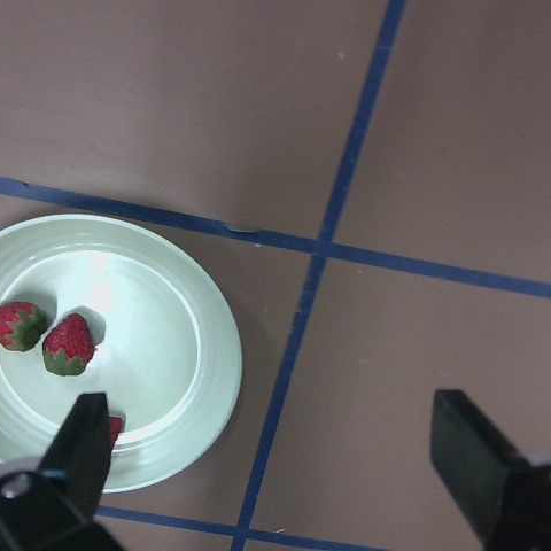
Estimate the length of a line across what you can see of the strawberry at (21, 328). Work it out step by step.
True span ≈ 3.0 cm
Edges: (21, 302), (21, 350)
Apparent span = 350 − 302 = 48 px
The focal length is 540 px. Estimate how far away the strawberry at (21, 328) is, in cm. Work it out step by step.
Depth = focal length × true span ÷ apparent span = 540 × 3.0 ÷ 48 = 33.8 cm
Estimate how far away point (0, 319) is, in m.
0.33
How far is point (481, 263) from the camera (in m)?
0.34
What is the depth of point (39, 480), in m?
0.10
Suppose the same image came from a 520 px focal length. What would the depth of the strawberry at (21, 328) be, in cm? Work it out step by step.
Depth = focal length × true span ÷ apparent span = 520 × 3.0 ÷ 48 = 32.5 cm
